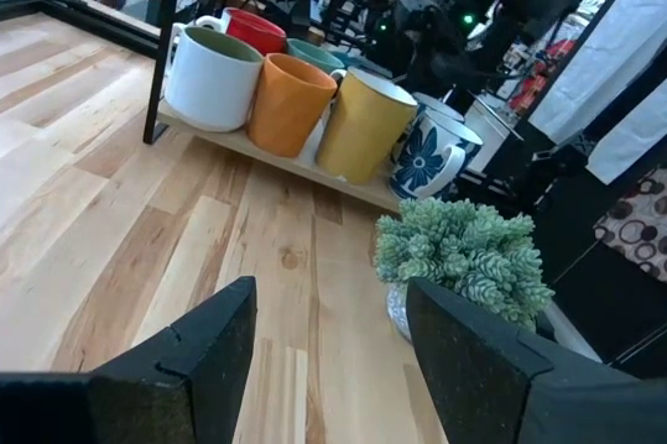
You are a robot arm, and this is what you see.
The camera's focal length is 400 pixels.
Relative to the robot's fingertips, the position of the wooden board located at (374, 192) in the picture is higher.
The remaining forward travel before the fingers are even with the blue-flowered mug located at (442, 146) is 38 centimetres.
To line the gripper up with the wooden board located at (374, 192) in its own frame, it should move 8 centimetres to the right and 8 centimetres down.
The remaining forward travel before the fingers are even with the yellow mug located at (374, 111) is 37 centimetres.
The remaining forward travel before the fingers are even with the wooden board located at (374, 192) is 41 centimetres.
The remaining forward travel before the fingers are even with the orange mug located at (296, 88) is 36 centimetres.
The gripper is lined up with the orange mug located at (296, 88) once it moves 2 centimetres to the left and 5 centimetres up.
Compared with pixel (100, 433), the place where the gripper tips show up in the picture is higher.
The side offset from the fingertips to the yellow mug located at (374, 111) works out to 7 centimetres to the right.
